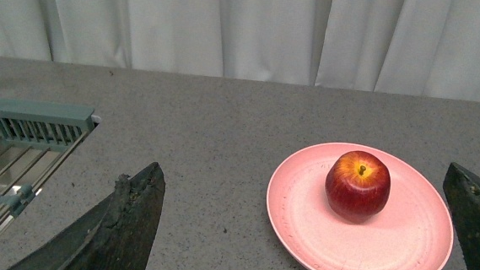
Operator: Should the gripper go up or down in the onboard camera view so it's aimed squarely at the plate located at <337, 241>?
Robot: down
Operator: From the tips of the fingers, how far forward along the approach axis is the plate located at <337, 241>?
Robot: 19.1 centimeters
Operator: quick check: the plate located at <337, 241> left or right of the tool tip
Robot: right
